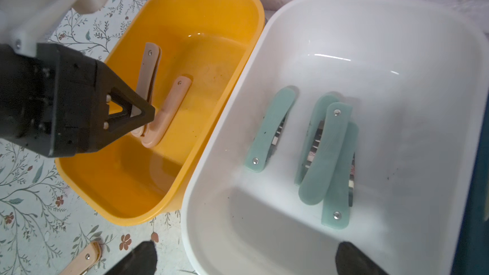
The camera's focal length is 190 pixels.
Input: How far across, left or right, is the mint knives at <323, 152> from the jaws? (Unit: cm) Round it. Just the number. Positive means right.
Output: 7
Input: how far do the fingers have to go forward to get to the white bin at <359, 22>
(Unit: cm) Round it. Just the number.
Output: 15
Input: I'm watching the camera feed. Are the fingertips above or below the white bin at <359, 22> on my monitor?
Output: below
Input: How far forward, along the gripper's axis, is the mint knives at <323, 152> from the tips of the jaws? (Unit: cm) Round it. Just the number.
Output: 10
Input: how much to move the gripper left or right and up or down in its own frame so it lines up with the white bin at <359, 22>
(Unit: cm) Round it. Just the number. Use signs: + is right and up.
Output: [11, 10]
